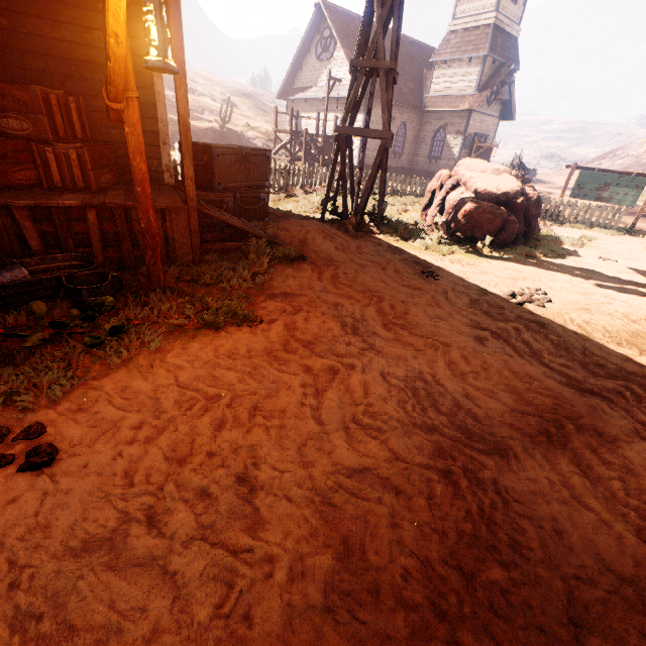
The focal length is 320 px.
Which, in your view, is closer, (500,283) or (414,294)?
(414,294)

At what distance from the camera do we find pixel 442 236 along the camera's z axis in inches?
340

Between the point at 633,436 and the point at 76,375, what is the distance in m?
5.04

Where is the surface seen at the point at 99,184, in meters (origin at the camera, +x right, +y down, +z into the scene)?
(-3.37, -2.09, 4.88)

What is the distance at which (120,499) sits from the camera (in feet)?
6.53

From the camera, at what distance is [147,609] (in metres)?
1.55

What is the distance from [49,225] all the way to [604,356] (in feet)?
24.5

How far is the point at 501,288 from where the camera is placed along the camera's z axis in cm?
607

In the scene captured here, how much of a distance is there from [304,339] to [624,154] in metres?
73.4

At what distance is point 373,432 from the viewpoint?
2676mm

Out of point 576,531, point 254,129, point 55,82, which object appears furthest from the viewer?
point 254,129

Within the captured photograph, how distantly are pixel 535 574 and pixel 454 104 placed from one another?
27.2 m

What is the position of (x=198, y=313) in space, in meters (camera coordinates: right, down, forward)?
(-1.56, -0.12, 4.04)

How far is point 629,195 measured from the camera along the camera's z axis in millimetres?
13414

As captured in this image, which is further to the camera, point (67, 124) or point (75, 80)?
point (75, 80)

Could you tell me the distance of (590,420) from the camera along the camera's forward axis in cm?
307

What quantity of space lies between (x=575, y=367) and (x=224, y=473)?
410 cm

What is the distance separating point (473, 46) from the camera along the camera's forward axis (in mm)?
20891

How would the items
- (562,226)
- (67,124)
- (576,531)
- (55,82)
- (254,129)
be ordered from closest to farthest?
1. (576,531)
2. (67,124)
3. (55,82)
4. (562,226)
5. (254,129)

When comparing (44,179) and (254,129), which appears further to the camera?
(254,129)

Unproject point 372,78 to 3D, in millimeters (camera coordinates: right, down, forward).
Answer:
(1256, -6151, 8117)

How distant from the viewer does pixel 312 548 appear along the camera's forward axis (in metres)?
1.86

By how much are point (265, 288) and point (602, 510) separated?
170 inches
